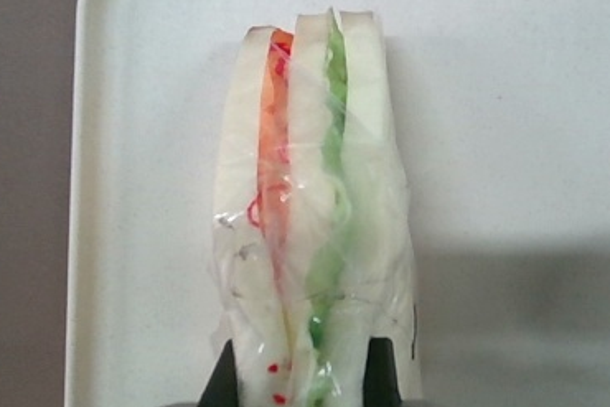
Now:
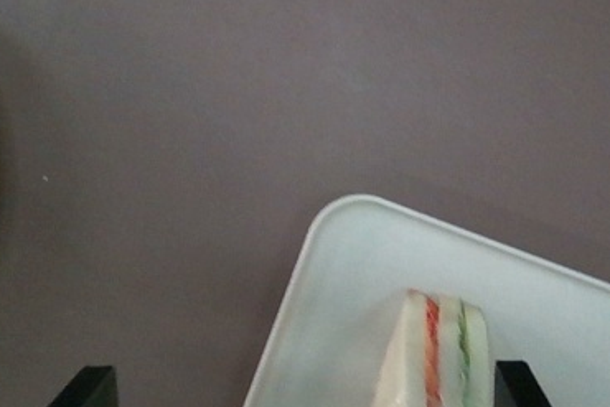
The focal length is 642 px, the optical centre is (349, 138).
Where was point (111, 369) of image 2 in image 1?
on the gripper
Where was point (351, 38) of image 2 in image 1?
out of view
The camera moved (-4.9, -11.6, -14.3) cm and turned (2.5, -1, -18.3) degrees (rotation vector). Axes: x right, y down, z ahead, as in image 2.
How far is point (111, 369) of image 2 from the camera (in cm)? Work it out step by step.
Match in image 1: it moves with the camera, so can't triangulate
Depth by eye ~ 13.5 cm
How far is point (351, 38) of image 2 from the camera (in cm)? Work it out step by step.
Match in image 1: out of view, so can't triangulate
Depth by eye ~ 40.0 cm
